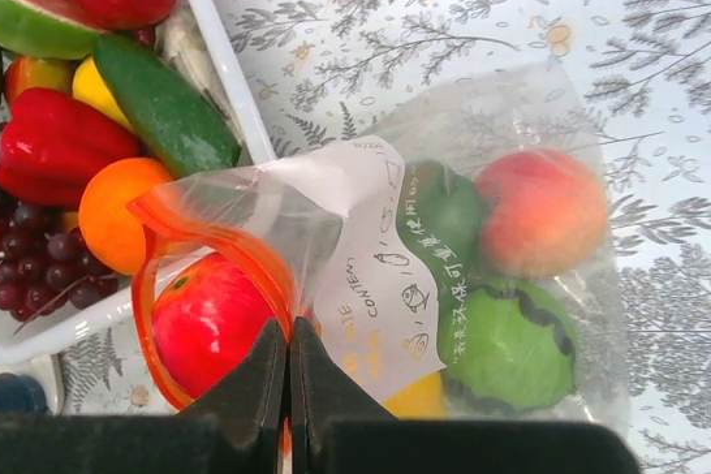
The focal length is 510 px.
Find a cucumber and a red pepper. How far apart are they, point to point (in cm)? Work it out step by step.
Cucumber: pixel (171, 116), depth ≈ 30.5 cm
Red pepper: pixel (57, 141), depth ≈ 33.2 cm
Difference in the image plane ≈ 8.1 cm
Depth difference = 33.2 − 30.5 = 2.7 cm
Straight-line distance = √(difference in the image plane² + depth difference²) = √(8.1² + 2.7²) = 8.5 cm
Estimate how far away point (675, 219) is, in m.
0.304
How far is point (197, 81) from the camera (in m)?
0.328
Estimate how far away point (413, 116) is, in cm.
35.6
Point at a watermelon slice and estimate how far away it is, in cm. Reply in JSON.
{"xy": [12, 1], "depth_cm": 32.8}
